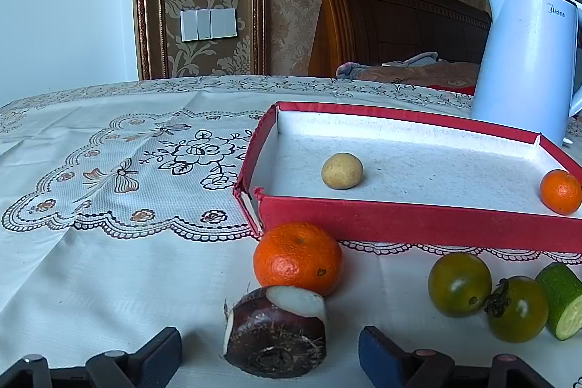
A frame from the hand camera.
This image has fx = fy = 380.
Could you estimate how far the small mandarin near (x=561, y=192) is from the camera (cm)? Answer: 24.8 centimetres
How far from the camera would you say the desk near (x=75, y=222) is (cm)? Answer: 24.2 centimetres
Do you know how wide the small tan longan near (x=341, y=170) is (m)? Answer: 0.032 metres
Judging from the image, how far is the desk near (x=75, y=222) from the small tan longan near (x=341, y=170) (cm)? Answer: 19.7 centimetres
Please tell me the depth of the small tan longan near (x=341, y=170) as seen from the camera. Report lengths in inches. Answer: 10.6 inches
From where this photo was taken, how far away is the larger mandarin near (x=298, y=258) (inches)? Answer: 6.9 inches
